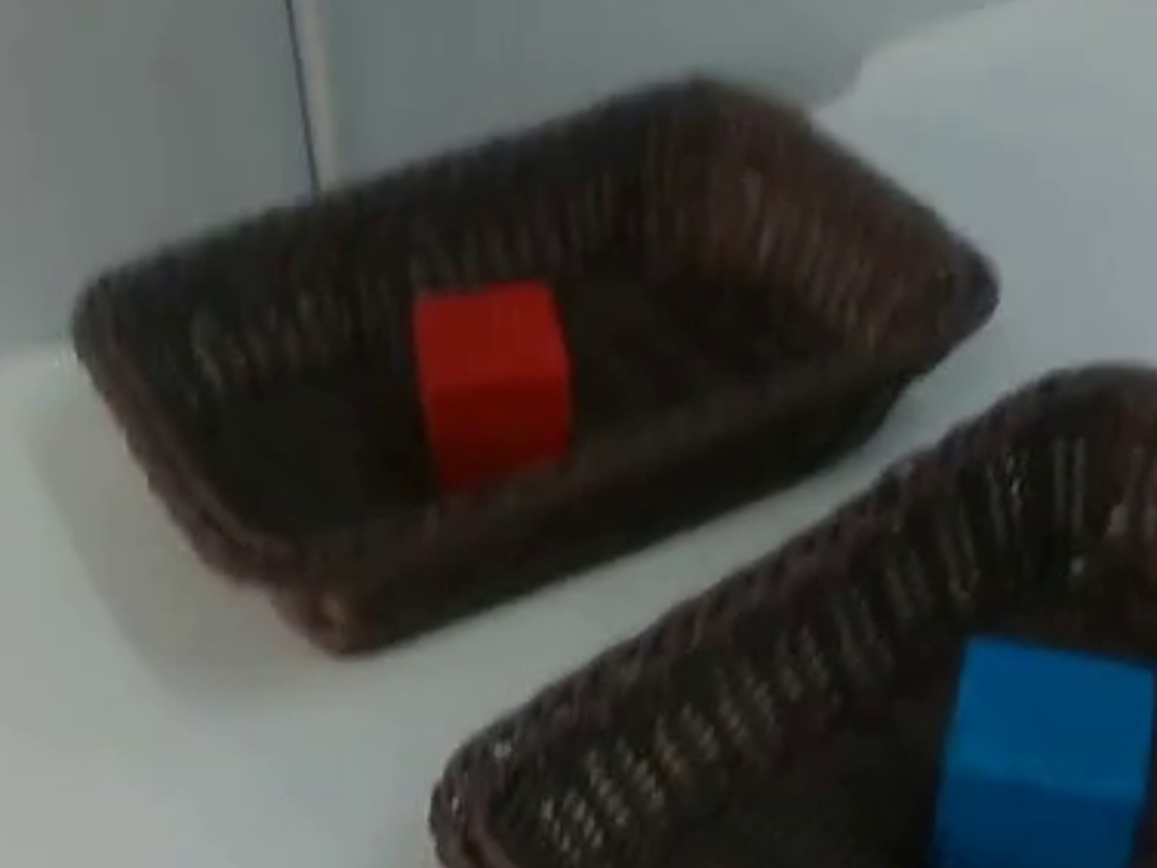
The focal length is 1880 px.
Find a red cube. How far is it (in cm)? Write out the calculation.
Pixel: (493, 361)
Edge pixels: (424, 395), (570, 373)
Span in the image = √((570 − 424)² + (395 − 373)²) = 148 px
Real span ≈ 5.0 cm
Distance from the camera = focal length × real span / span in the image = 1880 × 5.0 / 148 = 63.5 cm
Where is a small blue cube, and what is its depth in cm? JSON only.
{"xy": [1047, 771], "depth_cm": 49.6}
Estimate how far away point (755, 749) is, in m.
0.57
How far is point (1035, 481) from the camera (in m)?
0.61
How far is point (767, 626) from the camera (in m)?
0.56
